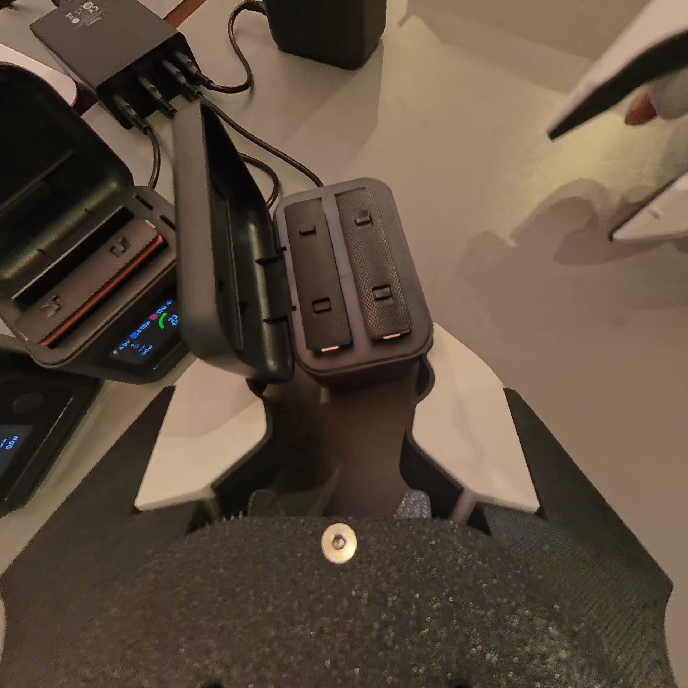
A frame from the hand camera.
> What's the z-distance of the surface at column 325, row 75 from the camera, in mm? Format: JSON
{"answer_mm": 204}
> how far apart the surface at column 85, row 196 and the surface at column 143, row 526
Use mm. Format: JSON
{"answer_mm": 141}
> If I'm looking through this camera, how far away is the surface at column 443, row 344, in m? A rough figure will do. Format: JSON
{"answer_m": 0.11}
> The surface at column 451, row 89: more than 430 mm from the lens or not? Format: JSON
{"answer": false}
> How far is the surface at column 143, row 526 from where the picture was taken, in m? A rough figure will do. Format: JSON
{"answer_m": 0.05}
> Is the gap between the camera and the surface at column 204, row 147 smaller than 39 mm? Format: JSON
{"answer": false}
